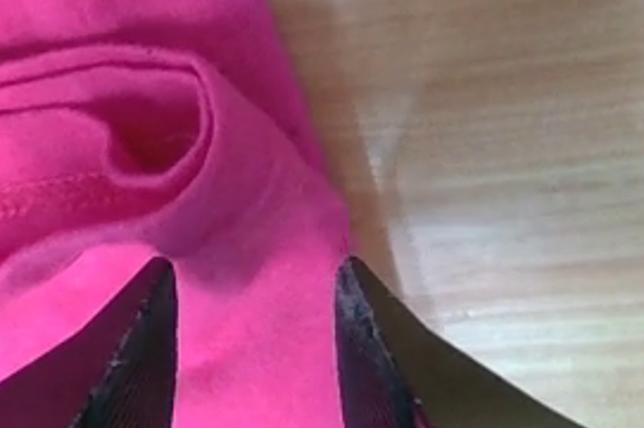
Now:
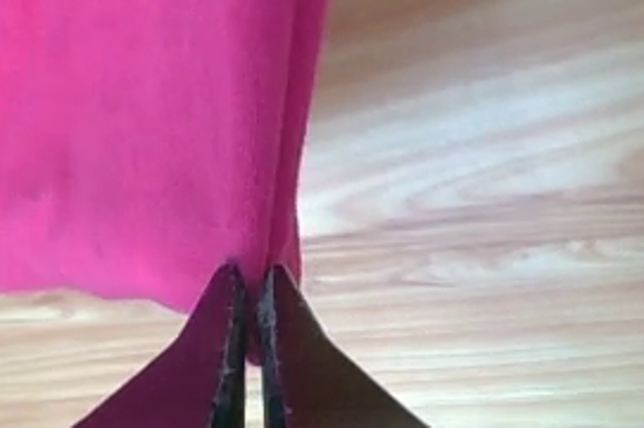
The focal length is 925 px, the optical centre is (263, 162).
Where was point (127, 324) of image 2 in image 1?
out of view
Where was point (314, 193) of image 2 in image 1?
out of view
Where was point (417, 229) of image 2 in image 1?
out of view
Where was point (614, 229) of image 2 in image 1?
out of view
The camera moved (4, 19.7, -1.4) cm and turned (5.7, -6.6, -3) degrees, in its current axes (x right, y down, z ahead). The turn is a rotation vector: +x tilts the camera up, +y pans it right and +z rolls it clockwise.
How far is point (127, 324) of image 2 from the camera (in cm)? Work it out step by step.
Same point in image 1: out of view, so can't triangulate
Estimated depth ≈ 31.2 cm
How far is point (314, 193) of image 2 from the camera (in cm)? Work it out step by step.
Same point in image 1: out of view, so can't triangulate
Estimated depth ≈ 25.3 cm
